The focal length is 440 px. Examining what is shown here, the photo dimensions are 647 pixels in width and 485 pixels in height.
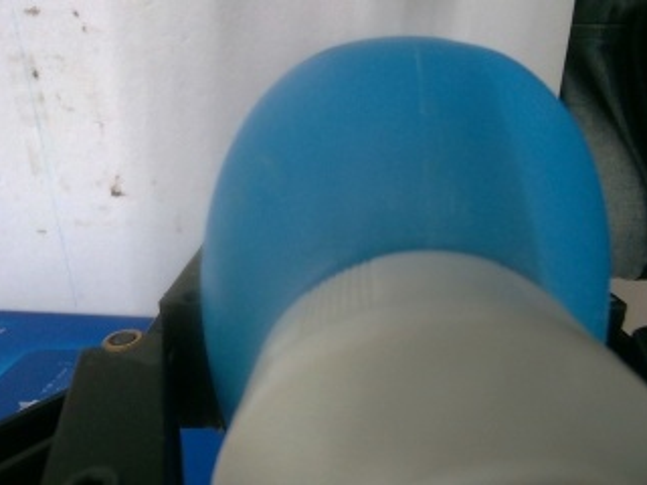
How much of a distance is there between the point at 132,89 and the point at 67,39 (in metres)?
0.042

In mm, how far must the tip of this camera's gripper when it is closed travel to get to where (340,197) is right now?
38

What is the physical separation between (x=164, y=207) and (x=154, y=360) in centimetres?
20.7

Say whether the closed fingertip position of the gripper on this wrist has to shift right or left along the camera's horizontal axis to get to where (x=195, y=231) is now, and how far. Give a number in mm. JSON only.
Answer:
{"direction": "left", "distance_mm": 91}

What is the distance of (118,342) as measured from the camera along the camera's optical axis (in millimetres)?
85

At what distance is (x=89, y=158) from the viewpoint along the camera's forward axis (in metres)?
0.262

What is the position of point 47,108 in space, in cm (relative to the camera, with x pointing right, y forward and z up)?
(-15.9, 25.3, 7.8)

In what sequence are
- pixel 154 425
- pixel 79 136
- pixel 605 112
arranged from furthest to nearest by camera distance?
pixel 605 112
pixel 79 136
pixel 154 425

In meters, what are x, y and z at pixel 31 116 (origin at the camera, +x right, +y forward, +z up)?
(-0.169, 0.254, 0.073)

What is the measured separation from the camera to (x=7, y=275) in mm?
289

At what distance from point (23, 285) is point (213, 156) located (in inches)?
6.28

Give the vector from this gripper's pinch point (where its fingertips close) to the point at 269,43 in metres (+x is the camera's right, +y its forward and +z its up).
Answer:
(-0.040, 0.125, 0.116)

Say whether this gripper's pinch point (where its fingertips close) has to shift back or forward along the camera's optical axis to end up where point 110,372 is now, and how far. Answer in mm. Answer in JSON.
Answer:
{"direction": "back", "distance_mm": 37}

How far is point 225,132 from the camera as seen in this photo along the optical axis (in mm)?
255

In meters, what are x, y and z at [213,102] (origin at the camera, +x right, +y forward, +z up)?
(-0.063, 0.250, 0.080)

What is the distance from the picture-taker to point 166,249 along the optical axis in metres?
0.281

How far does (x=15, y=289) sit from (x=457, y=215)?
1.039 ft

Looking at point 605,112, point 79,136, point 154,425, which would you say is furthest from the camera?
point 605,112

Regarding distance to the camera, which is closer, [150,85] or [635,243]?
[150,85]

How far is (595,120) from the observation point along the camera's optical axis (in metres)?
0.347

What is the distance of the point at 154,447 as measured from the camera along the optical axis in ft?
0.203

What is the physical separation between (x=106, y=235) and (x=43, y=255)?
46mm

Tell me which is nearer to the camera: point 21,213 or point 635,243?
point 21,213

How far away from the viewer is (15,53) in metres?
0.243

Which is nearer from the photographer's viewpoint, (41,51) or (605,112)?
(41,51)

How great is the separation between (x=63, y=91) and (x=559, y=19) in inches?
10.87

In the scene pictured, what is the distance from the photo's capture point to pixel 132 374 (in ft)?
0.248
